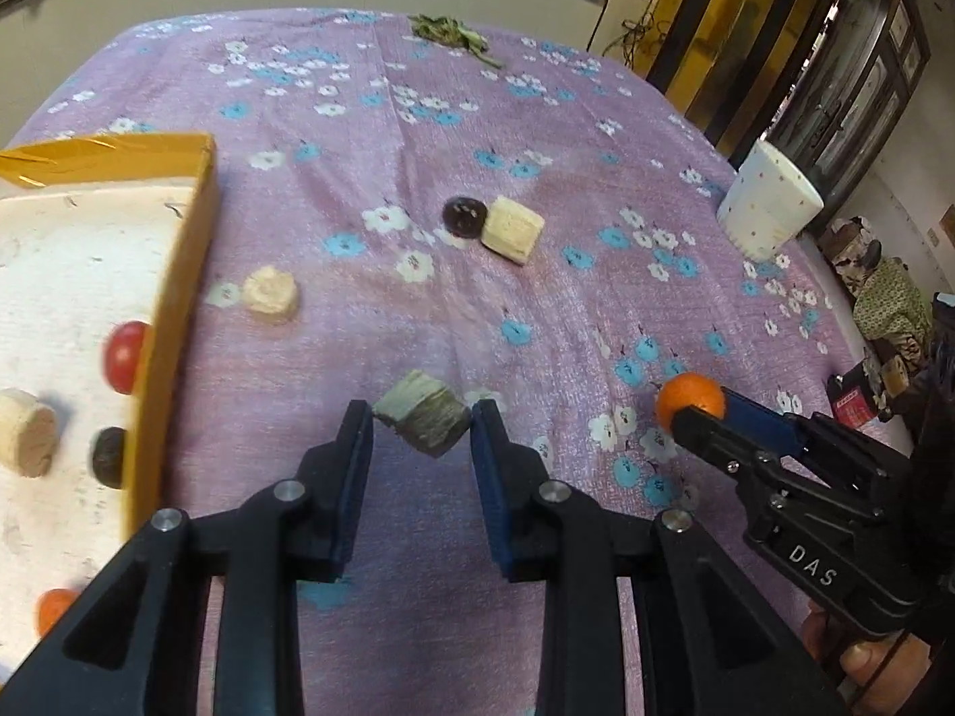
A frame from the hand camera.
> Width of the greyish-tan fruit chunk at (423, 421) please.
0.9 inches
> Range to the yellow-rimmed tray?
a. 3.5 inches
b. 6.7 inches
b
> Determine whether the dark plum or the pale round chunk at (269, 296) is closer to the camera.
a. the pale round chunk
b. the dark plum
a
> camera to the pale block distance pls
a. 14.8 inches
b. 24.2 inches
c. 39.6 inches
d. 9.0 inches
d
